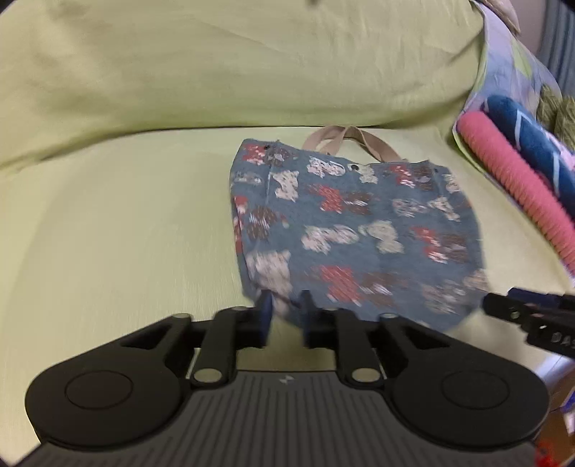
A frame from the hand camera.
What's the camera's distance to the puffy green cushion at (223, 68)? Answer: About 0.404 m
camera to the pale green sheet at (119, 223) distance pls Answer: About 0.310 m
Roughly how far is the puffy green cushion at (223, 68) from the point at (95, 234) in the actual scene? Answer: About 0.345 m
Report the depth value at the point at (431, 259). Answer: About 0.263 m
Along the viewing direction, how far away is the point at (492, 151)? Answer: About 0.491 m
Which is the closer of the two, the point at (161, 185) or the point at (282, 300)? Answer: The point at (282, 300)
